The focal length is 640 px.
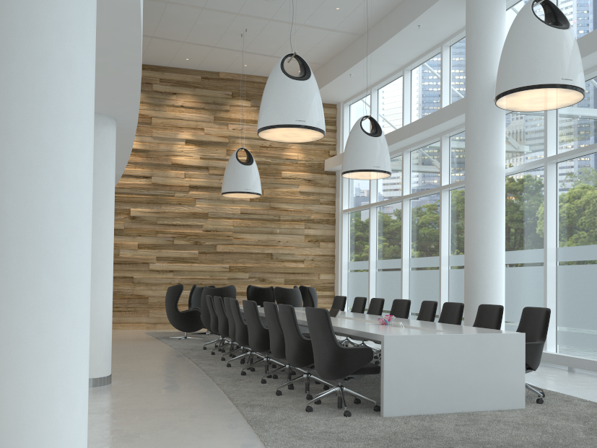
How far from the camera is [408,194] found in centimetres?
1419

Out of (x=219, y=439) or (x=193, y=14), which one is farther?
(x=193, y=14)

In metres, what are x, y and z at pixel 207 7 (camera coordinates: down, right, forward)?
(-4.32, -1.82, 13.18)

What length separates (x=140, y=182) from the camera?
53.3 feet

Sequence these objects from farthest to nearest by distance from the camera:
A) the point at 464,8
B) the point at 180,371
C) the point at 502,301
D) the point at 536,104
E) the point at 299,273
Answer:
1. the point at 299,273
2. the point at 464,8
3. the point at 502,301
4. the point at 180,371
5. the point at 536,104

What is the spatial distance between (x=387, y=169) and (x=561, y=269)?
10.7 ft

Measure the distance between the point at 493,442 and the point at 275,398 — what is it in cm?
245

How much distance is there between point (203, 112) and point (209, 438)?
13.0 meters

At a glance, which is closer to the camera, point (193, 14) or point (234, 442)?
point (234, 442)

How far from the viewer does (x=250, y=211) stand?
55.5 feet

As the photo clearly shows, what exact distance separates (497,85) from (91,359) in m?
5.27

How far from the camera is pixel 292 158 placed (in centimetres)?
1736

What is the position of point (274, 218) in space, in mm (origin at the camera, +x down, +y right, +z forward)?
(-128, -633, 17129)

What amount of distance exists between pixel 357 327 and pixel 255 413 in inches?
61.4

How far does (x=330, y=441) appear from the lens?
4.66m

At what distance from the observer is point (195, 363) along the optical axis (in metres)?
9.23

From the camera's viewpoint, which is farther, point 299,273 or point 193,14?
point 299,273

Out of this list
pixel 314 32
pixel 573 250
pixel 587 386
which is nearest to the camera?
pixel 587 386

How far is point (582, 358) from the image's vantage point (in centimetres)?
866

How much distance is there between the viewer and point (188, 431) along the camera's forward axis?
505cm

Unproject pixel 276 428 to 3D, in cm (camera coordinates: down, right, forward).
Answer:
(165, -18, 508)

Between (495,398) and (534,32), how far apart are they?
140 inches

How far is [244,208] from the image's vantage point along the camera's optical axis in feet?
55.4
